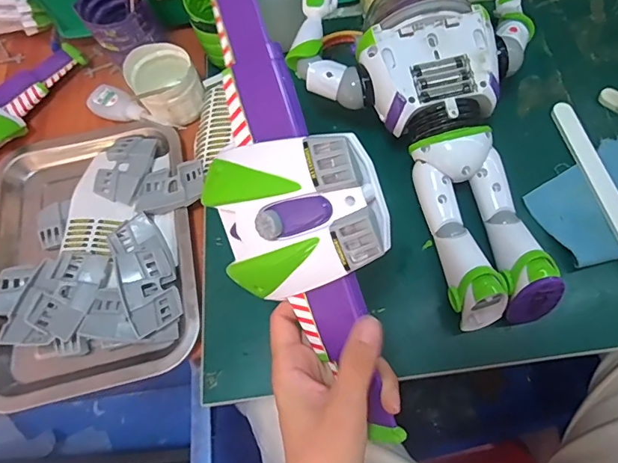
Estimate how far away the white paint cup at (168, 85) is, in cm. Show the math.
Endpoints: (163, 42), (163, 124)
True span ≈ 8.5 cm
Span in pixels = 124 - 42 = 82 px
Focal length ≈ 460 px
Depth = focal length · true span / span in pixels = 460 · 8.5 / 82 = 47.7 cm
